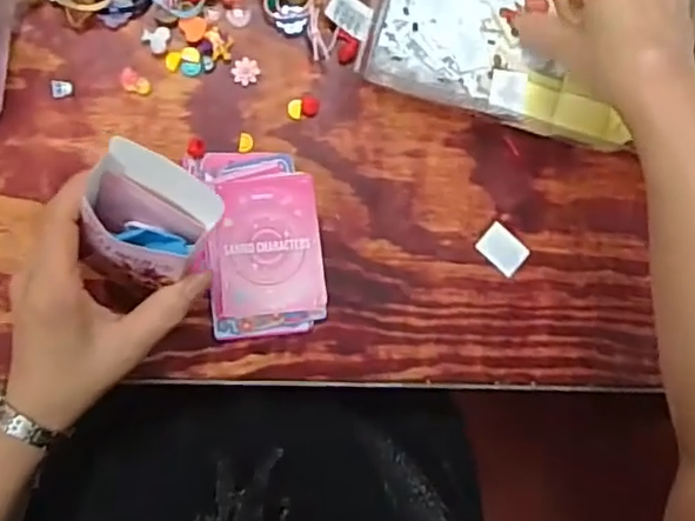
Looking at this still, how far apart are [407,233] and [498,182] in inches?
3.01

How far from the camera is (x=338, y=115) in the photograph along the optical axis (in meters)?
0.499

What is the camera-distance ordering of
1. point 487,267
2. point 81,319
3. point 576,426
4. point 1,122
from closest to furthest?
point 81,319 → point 1,122 → point 487,267 → point 576,426

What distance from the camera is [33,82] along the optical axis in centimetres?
45.5

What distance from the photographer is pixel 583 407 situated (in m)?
0.714

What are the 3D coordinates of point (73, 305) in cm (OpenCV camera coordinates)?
(-13.8, 2.2, 36.0)

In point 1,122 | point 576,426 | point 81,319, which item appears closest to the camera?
point 81,319

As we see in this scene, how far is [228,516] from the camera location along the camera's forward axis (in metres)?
0.336

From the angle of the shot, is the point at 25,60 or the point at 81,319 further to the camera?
the point at 25,60

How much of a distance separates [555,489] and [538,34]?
1.421 feet

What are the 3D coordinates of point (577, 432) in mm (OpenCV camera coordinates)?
(215, 160, 714)

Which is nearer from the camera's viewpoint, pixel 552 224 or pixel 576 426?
pixel 552 224

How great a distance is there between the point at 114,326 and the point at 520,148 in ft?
0.981

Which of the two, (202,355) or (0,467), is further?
(202,355)

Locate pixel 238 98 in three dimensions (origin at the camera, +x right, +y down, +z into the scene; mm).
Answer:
(-74, -109, 477)

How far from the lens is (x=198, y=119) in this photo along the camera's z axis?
47.2 cm

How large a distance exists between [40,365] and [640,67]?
14.21 inches

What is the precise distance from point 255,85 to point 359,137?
0.259 feet

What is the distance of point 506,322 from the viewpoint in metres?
0.515

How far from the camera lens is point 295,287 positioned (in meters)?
0.474

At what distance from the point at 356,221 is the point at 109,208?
0.562ft

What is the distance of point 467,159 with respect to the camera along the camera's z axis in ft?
1.661

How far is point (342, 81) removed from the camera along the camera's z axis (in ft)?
1.633
